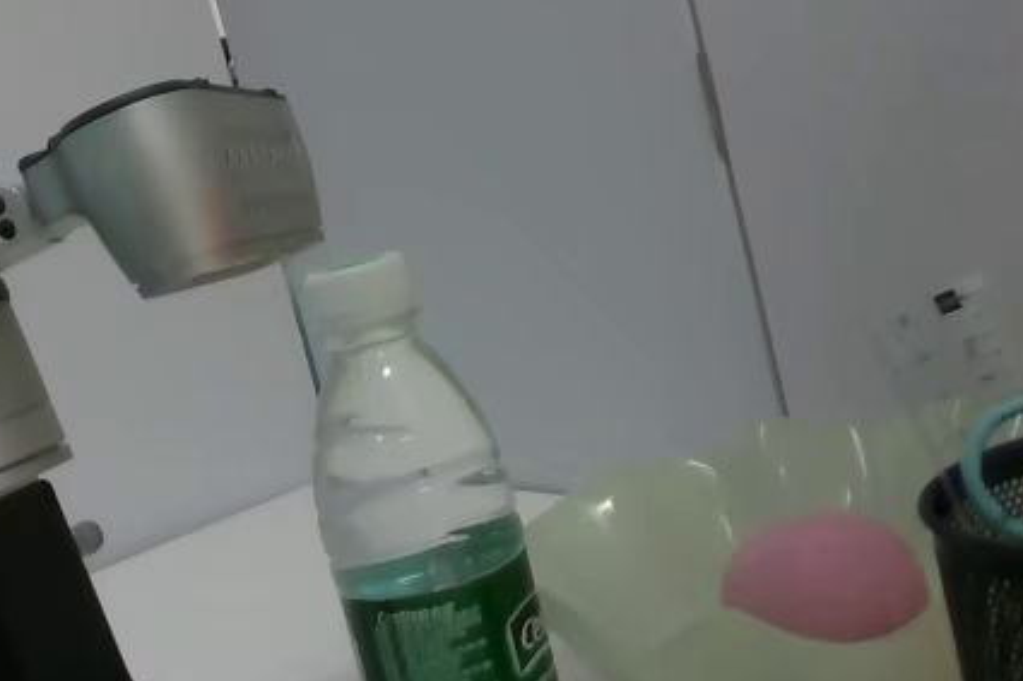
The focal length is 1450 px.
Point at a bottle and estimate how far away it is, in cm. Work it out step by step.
Pixel: (412, 496)
Opposite edges: (336, 578), (522, 529)
Apparent size = sqrt((522 - 336)^2 + (578 - 529)^2) = 192 px
Actual size: about 5.7 cm
Distance = focal length * actual size / apparent size = 1450 * 5.7 / 192 = 43.0 cm
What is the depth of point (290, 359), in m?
0.969
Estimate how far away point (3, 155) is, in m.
0.876
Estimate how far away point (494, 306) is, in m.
0.797
